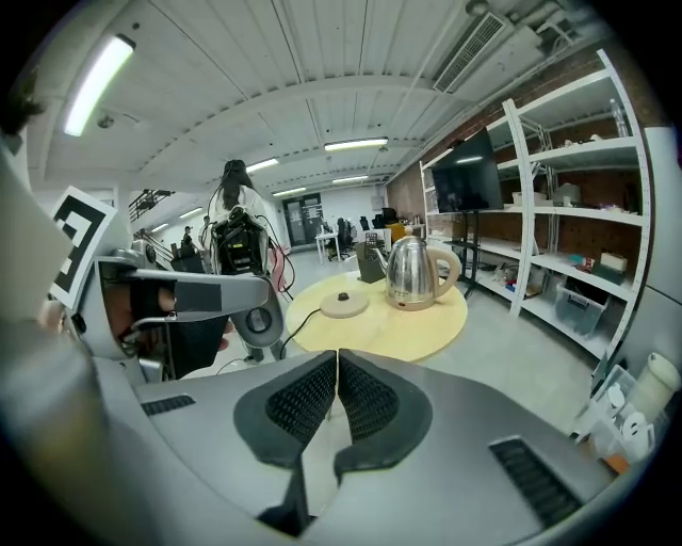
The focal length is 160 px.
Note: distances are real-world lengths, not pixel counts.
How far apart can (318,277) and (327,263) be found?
1005 millimetres

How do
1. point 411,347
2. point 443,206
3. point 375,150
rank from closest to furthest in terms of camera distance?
point 411,347 → point 443,206 → point 375,150

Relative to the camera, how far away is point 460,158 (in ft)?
4.094

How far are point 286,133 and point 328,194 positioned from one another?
110.32 inches

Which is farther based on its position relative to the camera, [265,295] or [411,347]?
[411,347]

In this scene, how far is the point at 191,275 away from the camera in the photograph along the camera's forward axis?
0.084 meters

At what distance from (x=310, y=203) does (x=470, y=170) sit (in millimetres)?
4751

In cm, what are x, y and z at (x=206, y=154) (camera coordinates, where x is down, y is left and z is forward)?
(-227.4, 259.5, 219.2)

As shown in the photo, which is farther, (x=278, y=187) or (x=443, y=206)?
(x=278, y=187)

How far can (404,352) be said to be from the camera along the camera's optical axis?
0.933 ft

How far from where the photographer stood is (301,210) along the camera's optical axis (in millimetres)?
5183

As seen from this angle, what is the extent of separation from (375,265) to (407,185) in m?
5.089

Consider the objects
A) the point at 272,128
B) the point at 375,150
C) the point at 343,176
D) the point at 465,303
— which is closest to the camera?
the point at 465,303

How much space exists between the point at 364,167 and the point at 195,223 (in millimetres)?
6277

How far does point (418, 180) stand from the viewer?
3.788m

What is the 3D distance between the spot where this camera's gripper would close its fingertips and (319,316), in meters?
0.376

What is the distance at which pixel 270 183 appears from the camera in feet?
16.252

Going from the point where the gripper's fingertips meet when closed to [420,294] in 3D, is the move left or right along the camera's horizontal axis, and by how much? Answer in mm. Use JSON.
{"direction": "right", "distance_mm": 228}

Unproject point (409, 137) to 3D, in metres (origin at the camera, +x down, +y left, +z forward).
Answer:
(-3.163, -1.693, 2.989)

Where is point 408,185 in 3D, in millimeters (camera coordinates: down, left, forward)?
(-2638, -2176, 4418)

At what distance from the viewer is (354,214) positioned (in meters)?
5.363

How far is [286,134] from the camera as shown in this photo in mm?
2468

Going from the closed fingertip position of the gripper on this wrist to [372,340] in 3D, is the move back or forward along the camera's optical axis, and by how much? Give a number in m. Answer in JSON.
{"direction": "forward", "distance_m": 0.228}

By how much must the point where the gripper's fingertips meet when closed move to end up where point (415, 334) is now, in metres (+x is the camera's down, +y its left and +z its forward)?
(0.091, -0.178, 0.219)

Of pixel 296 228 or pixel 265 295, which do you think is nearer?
pixel 265 295

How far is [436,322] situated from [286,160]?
444.1cm

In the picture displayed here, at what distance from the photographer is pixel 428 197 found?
106.96 inches
